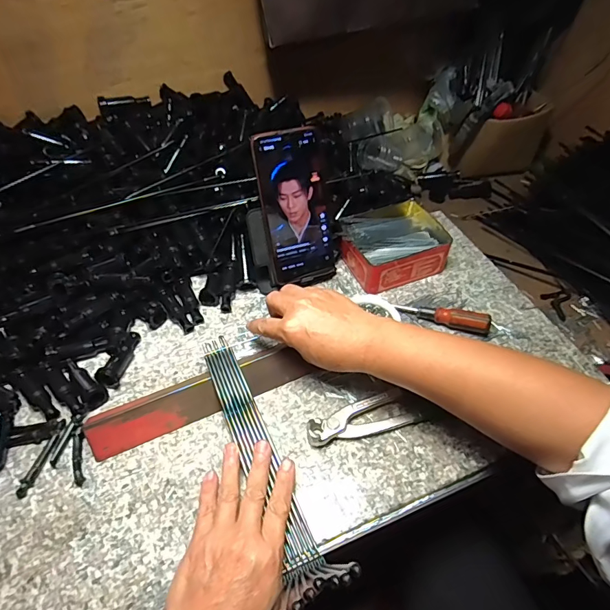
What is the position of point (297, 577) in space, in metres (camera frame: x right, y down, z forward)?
(-0.006, 0.216, 0.327)

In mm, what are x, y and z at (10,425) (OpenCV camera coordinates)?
(-277, 114, 404)

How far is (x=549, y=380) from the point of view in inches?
12.32

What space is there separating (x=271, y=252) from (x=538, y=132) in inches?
21.10

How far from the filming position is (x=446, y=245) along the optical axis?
539mm

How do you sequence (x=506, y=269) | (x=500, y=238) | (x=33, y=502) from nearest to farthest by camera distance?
(x=33, y=502) → (x=506, y=269) → (x=500, y=238)

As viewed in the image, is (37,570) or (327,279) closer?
(37,570)

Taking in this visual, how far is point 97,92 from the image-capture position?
594mm

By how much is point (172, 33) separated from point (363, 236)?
37.4cm

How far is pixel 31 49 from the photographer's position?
1.802 feet

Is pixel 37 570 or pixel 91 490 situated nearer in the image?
pixel 37 570

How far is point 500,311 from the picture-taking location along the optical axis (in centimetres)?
51.7

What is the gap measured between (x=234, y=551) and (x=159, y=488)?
105mm

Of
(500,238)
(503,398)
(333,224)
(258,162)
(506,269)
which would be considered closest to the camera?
(503,398)

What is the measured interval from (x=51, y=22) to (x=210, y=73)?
19.6 cm

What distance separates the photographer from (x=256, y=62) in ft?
2.146

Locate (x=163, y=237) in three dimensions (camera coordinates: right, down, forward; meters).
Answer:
(-0.174, -0.082, 0.534)

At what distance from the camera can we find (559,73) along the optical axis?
745 millimetres

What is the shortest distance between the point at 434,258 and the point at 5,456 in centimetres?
50.3

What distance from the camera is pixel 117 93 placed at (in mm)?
602

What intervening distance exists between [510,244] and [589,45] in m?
0.355

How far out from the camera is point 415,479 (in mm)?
378

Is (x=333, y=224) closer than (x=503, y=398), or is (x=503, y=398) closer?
(x=503, y=398)
